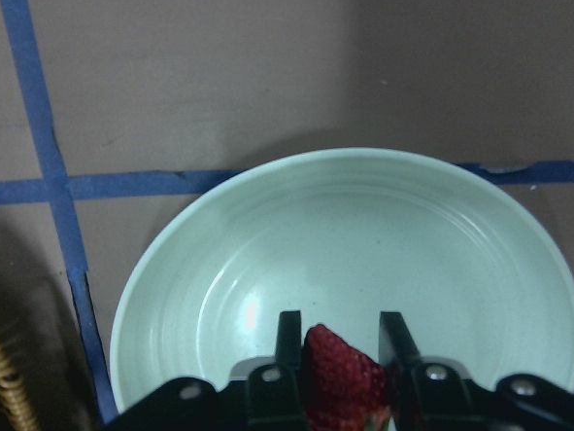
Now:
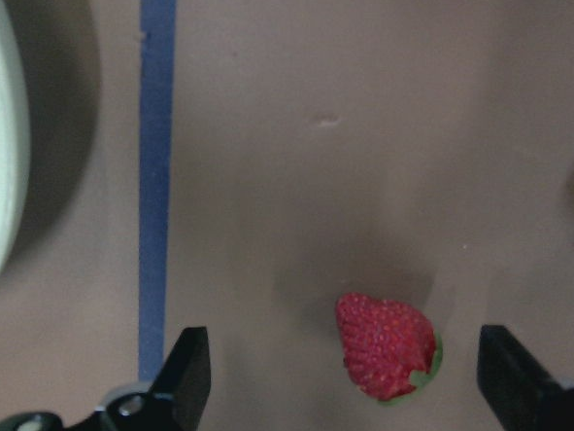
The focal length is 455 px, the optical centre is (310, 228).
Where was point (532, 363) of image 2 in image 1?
on the gripper
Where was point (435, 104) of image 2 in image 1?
out of view
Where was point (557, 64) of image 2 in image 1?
out of view
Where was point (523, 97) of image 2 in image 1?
out of view
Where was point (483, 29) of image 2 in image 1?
out of view
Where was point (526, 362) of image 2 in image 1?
on the gripper
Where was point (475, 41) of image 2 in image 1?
out of view
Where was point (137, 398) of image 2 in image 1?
on the gripper
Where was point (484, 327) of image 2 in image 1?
on the gripper
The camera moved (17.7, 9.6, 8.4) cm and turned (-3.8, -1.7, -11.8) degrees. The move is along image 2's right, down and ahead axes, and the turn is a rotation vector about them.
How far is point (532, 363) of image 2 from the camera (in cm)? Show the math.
Same point in image 1: it moves with the camera, so can't triangulate
Depth ≈ 11.9 cm
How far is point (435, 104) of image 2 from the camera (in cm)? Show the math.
Same point in image 1: out of view, so can't triangulate
Depth ≈ 12.8 cm
